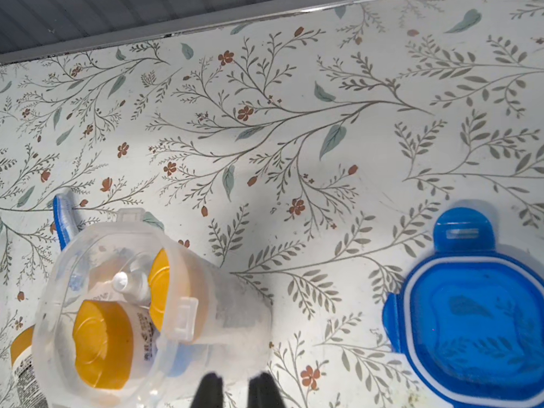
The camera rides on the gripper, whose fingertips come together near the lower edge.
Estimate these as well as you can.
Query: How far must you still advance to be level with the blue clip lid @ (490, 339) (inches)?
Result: 3.6 in
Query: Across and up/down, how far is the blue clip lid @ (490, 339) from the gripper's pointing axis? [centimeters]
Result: right: 14.6 cm / down: 8.3 cm
